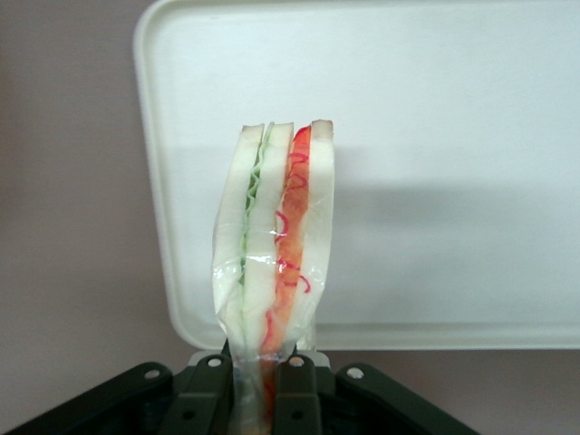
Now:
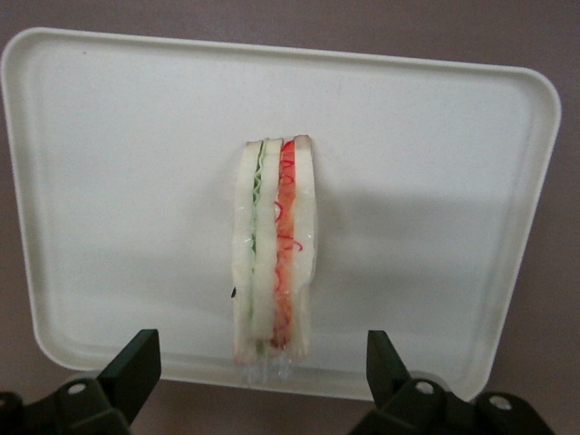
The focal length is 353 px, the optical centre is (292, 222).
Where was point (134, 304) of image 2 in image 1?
hidden
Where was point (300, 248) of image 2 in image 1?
moved
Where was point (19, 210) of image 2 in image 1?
[155, 191]
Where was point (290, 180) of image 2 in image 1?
moved
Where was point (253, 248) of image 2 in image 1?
moved
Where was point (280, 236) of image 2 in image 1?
moved
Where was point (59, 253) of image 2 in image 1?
[193, 232]
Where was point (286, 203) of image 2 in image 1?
moved
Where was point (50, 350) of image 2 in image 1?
[189, 334]
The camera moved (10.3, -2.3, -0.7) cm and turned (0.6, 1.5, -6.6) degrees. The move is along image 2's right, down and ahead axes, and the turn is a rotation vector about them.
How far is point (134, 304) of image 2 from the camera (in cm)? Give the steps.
Match in image 1: hidden, so can't triangulate
Depth by eye: about 29.3 cm
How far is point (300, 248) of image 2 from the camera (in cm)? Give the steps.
Match in image 1: it moved, so can't triangulate
Depth by eye: about 19.7 cm
